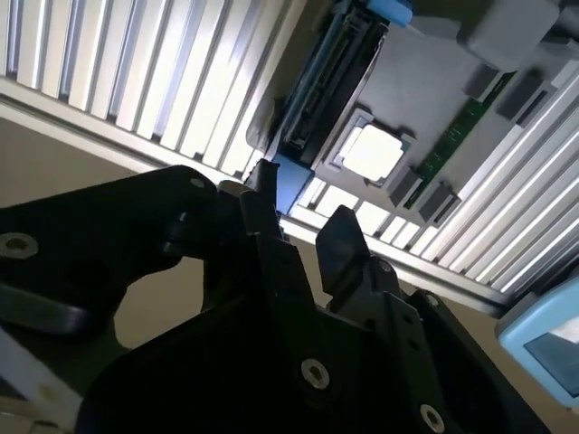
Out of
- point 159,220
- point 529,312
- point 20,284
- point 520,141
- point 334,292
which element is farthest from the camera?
point 529,312

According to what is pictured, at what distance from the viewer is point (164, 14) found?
271 millimetres

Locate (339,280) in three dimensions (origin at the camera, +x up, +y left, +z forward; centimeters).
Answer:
(-2.4, -1.9, 13.0)

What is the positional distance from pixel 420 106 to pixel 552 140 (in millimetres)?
132

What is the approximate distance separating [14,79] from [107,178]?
108 millimetres

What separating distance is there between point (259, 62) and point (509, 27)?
18.7 centimetres

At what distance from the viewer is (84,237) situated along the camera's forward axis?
0.073 meters

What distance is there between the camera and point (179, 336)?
6.8 cm

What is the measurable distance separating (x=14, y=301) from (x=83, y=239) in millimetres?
18

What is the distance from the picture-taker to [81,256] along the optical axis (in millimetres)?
69

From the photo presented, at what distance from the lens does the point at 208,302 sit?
10.1 cm

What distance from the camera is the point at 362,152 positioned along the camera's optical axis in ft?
1.012

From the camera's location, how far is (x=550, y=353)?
1.377 feet

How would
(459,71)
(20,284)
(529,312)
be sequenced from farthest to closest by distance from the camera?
(529,312) > (459,71) > (20,284)

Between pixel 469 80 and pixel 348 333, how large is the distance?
0.276 meters

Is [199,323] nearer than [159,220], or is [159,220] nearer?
[199,323]

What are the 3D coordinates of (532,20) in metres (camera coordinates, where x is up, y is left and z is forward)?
(0.080, -0.101, 0.146)

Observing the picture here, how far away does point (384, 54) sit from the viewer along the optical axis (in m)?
0.279

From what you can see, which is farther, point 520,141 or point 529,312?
point 529,312

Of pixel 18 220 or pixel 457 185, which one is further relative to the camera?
pixel 457 185

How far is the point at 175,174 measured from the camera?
0.107 meters

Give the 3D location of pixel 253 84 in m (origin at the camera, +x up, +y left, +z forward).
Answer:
(0.109, 0.029, 0.298)

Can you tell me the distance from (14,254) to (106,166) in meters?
0.309
